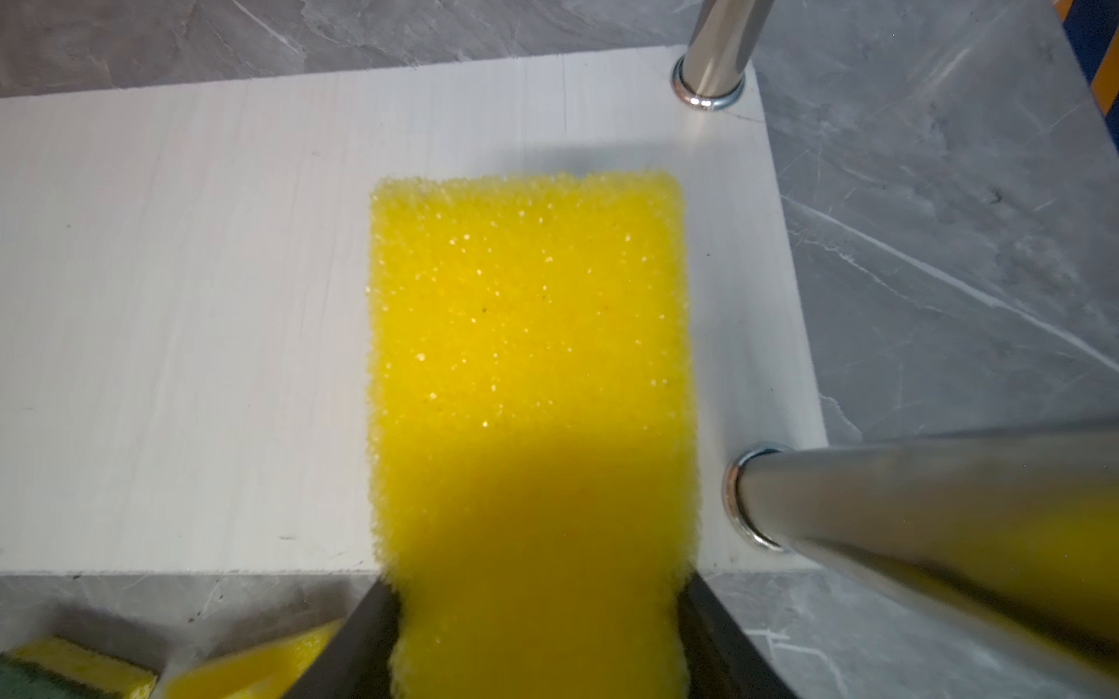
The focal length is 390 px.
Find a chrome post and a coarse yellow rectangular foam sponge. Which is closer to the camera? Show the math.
Chrome post: at (708, 81), depth ≈ 16.0 cm
Coarse yellow rectangular foam sponge: at (534, 413), depth ≈ 7.6 cm
Compare the depths: 7.6 < 16.0
Closer: coarse yellow rectangular foam sponge
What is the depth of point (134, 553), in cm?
13.5
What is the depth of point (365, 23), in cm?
28.3
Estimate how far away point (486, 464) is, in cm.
7.5
